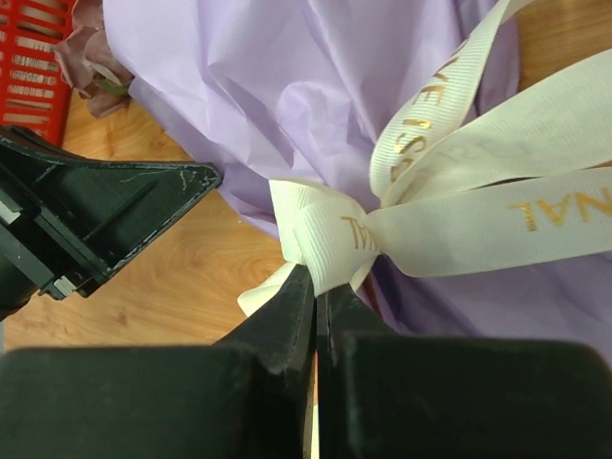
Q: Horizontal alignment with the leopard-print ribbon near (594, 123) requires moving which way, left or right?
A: no leopard-print ribbon visible
Q: does the tool need to go right to center on the cream ribbon near (499, 213)
Return a boolean.
A: true
